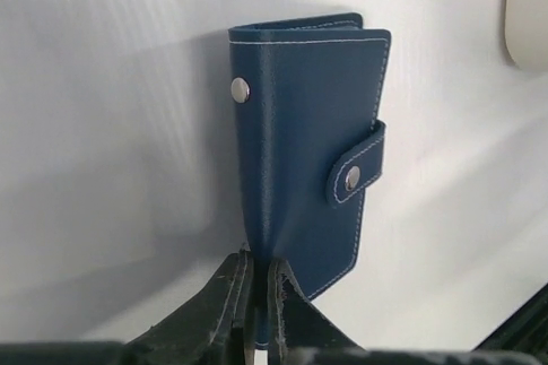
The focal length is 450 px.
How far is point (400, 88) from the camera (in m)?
0.201
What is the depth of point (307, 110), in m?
0.143
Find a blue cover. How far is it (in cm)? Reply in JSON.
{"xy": [307, 124], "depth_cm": 14.5}
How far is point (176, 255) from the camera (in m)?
0.162
